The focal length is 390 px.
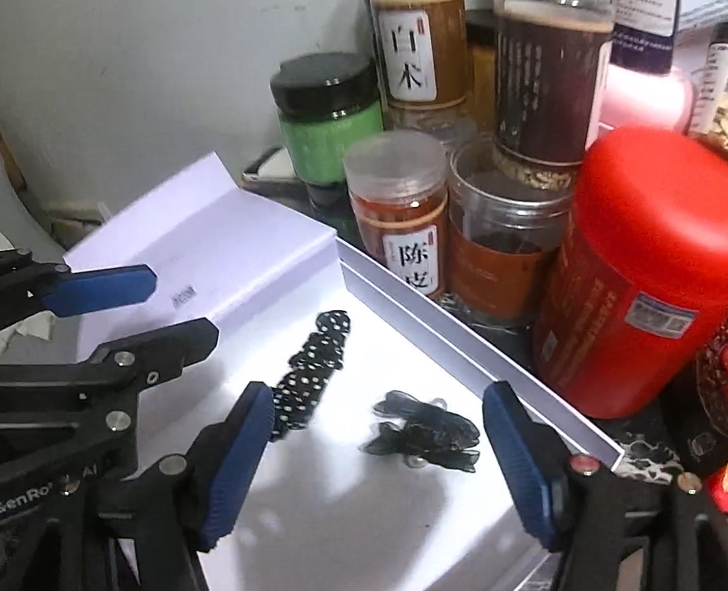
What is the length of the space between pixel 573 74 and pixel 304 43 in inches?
11.08

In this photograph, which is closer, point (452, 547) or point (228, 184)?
point (452, 547)

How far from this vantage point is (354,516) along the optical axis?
0.20 m

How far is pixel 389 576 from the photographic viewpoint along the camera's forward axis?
17.2 centimetres

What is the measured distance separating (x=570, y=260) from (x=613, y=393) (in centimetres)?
8.1

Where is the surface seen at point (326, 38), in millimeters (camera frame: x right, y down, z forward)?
(-37, -241, 308)

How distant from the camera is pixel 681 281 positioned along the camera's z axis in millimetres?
109

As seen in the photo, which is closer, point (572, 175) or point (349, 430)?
point (572, 175)

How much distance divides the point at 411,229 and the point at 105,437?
7.28 inches

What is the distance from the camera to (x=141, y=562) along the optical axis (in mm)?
48

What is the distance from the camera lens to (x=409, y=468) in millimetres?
211

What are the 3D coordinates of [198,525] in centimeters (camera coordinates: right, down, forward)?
(-3.4, 4.7, 6.4)

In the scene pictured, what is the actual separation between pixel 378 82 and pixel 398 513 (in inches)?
10.53

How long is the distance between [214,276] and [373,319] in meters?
0.12

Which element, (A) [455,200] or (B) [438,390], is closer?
(A) [455,200]

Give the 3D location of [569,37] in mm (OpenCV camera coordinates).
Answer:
(86, -109, 120)

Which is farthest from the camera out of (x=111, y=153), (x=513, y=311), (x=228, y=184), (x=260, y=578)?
(x=111, y=153)

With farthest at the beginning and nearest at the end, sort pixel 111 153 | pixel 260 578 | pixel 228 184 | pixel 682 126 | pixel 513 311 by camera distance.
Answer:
pixel 111 153
pixel 228 184
pixel 513 311
pixel 260 578
pixel 682 126

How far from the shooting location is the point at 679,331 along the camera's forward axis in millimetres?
124

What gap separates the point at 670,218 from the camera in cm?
10.8

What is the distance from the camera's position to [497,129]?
0.605 ft

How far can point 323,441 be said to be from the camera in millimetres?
229

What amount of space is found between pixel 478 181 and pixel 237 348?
18.8 cm
